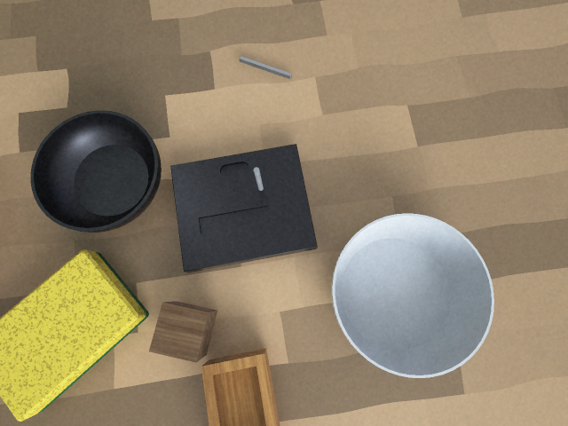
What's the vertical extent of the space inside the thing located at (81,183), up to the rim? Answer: Roughly 2.8 cm.
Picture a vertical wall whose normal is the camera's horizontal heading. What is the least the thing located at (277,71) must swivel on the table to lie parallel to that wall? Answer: Roughly 21 deg.
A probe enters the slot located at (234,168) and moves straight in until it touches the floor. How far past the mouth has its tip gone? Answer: Roughly 0.4 cm.
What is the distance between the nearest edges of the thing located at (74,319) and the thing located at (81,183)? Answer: Roughly 1.3 cm.
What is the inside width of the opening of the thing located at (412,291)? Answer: Roughly 10.6 cm.
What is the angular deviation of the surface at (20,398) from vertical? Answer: Roughly 90 deg.
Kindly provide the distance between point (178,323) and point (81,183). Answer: Roughly 15.0 cm.
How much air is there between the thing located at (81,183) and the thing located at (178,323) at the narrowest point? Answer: Roughly 6.7 cm.
